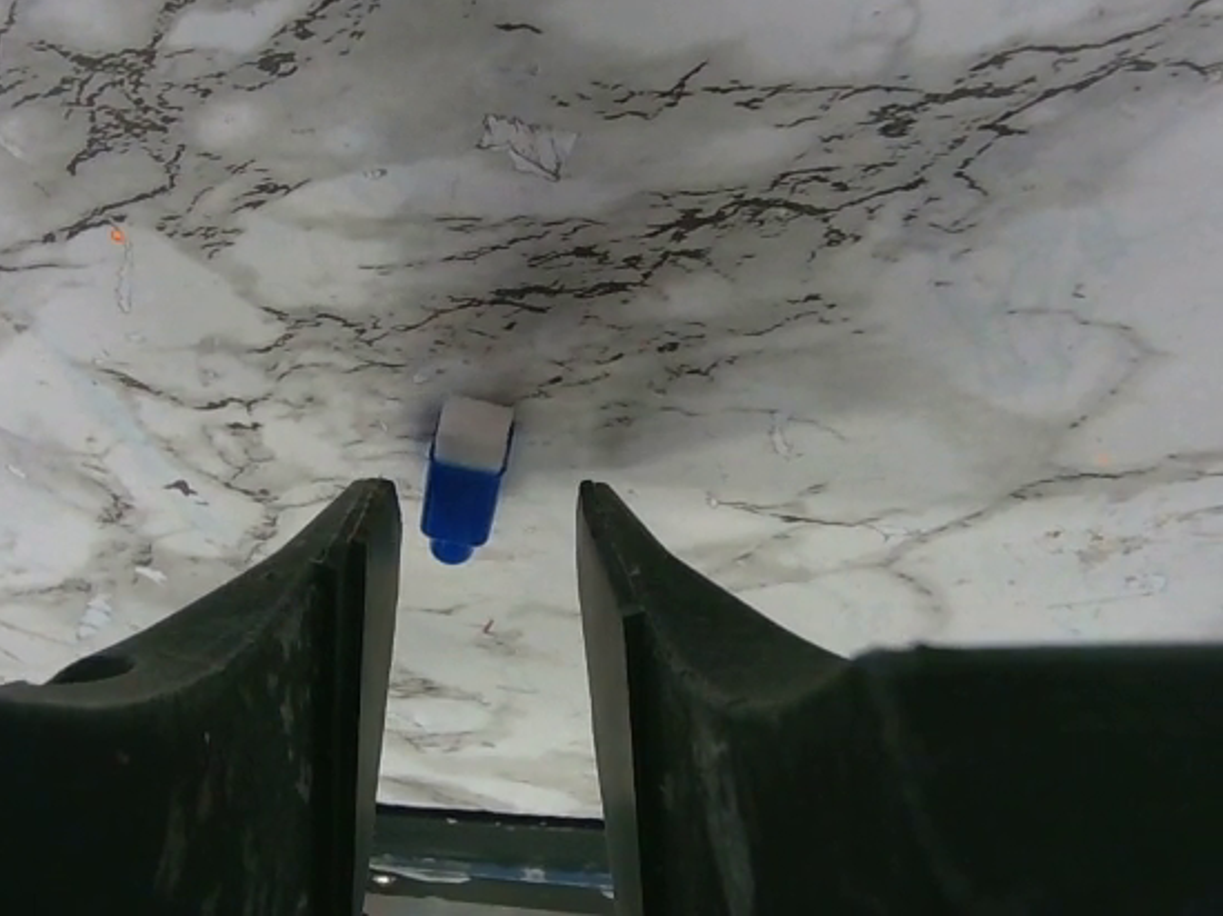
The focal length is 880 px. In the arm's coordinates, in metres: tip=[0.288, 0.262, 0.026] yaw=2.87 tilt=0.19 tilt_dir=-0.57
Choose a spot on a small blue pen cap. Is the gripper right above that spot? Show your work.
Small blue pen cap: pixel (465, 479)
Where the gripper would land: (486, 491)
Offset right in the image ~ -0.004 m
Offset up in the image ~ 0.002 m
Image right, in the arm's axes = (cos(yaw), sin(yaw)) = (cos(2.87), sin(2.87)) = (-0.963, 0.268)
Image up, in the arm's axes = (-sin(yaw), cos(yaw)) = (-0.268, -0.963)
Move = offset right * image right + offset up * image up = -0.004 * (-0.963, 0.268) + 0.002 * (-0.268, -0.963) = (0.003, -0.003) m
New position = tip + move = (0.288, 0.262) + (0.003, -0.003) = (0.291, 0.259) m
Length of the move = sqrt(0.003**2 + (-0.003)**2) = 0.004 m
Lined up (within 0.02 m)? 0.004 < 0.02, so yes
